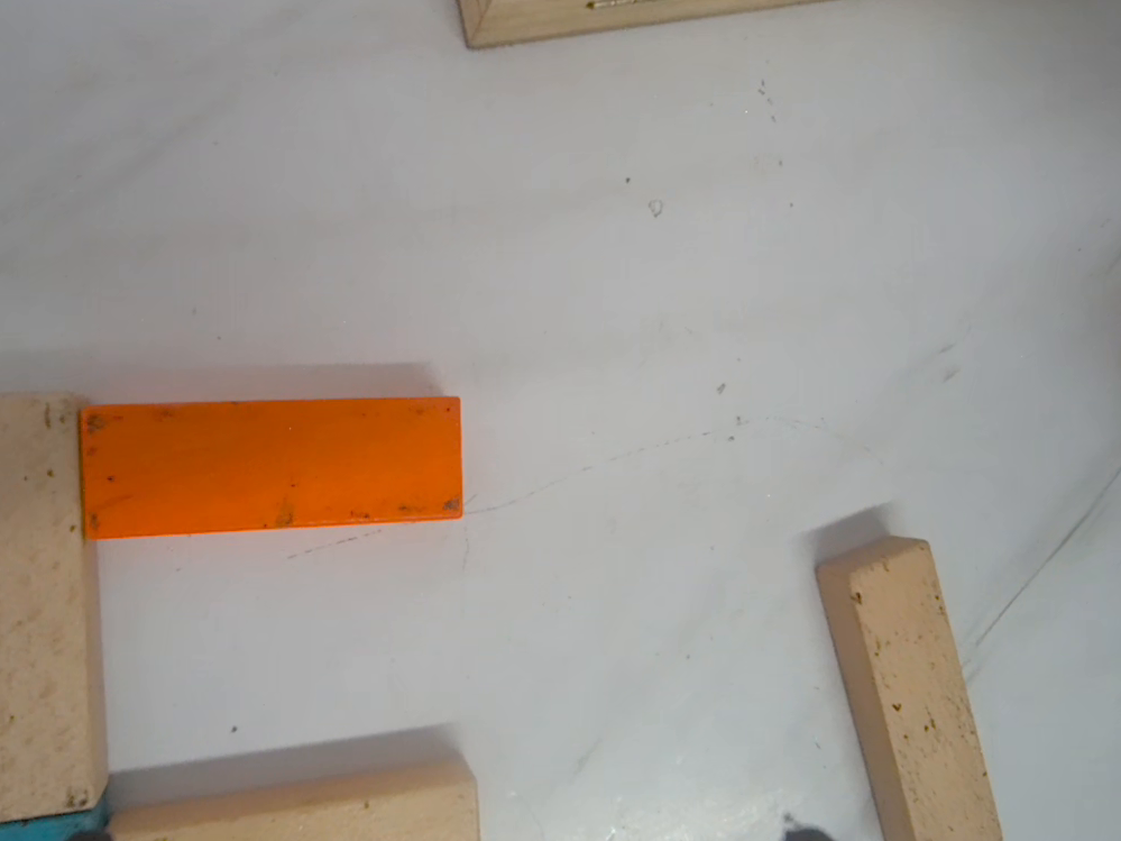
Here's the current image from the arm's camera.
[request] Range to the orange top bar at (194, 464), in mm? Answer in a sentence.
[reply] The z-distance from the camera to the orange top bar at (194, 464) is 177 millimetres.
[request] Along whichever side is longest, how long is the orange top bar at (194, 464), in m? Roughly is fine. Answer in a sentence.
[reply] Taking its longest dimension, the orange top bar at (194, 464) measures about 0.09 metres.
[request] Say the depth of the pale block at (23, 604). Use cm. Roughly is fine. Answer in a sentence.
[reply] Relative to the camera, the pale block at (23, 604) sits at a depth of 17 centimetres.
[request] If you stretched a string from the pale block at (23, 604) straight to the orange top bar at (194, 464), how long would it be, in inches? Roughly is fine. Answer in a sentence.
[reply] Going straight from the pale block at (23, 604) to the orange top bar at (194, 464) covers 2 inches.
